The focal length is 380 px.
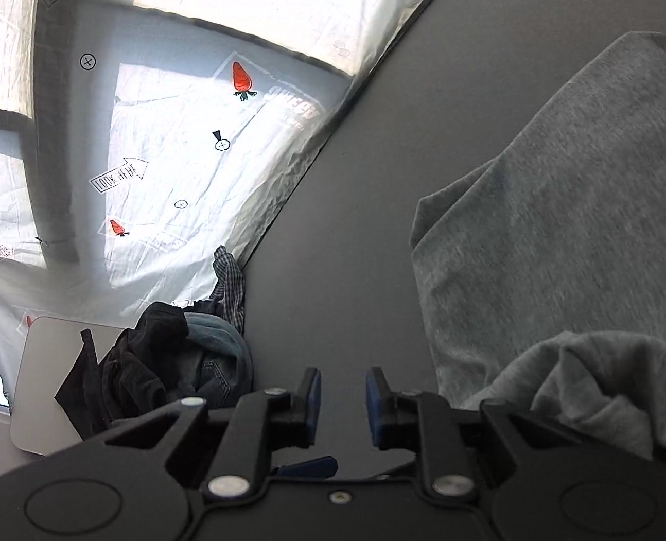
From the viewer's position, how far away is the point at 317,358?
462 mm

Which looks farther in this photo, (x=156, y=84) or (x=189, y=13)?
(x=156, y=84)

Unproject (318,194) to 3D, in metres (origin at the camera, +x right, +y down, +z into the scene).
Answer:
(-0.022, -0.118, 0.585)

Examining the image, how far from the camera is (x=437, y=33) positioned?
377mm

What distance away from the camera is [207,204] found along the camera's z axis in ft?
2.58

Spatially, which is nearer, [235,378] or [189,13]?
[189,13]

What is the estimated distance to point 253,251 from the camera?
891 mm

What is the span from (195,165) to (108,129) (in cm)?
18.7

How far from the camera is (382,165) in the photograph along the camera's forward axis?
0.42m

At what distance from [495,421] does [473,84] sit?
1.072ft

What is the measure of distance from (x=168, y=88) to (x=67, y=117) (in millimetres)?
200

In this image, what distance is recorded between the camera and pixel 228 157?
26.50 inches

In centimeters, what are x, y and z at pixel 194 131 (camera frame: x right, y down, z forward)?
(-23.8, -23.8, 59.5)

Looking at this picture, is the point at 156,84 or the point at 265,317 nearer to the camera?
the point at 156,84

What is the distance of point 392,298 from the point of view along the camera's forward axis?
0.35m

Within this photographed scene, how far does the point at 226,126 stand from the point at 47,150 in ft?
1.19

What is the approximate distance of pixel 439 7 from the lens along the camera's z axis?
0.38 m

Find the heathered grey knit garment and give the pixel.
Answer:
(593, 212)
